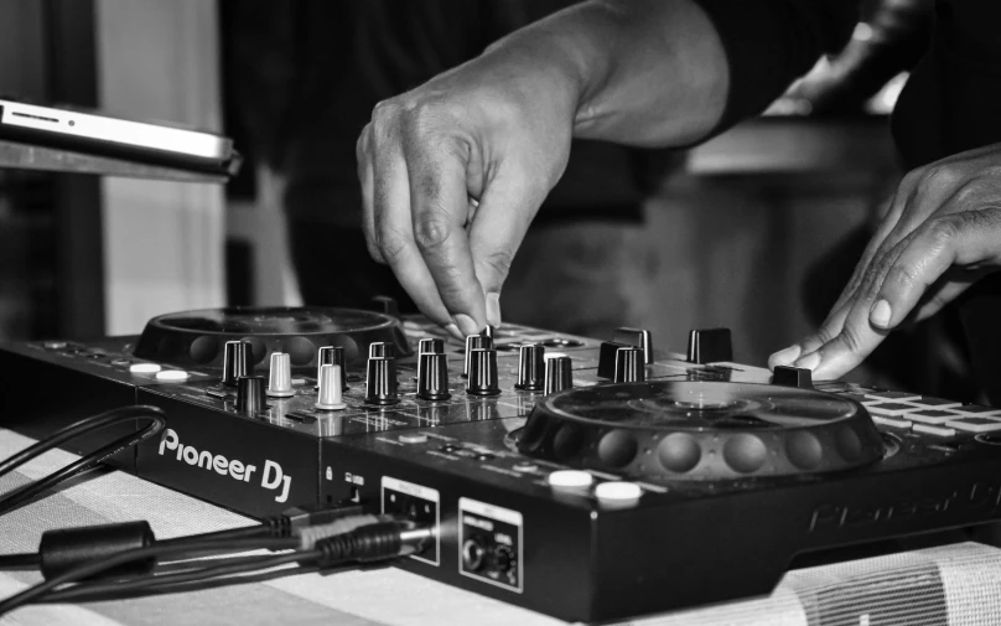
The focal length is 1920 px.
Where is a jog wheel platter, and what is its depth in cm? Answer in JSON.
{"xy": [701, 432], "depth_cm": 76.7}
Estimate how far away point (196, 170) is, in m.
1.13
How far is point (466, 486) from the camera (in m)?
0.77
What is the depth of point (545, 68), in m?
1.13
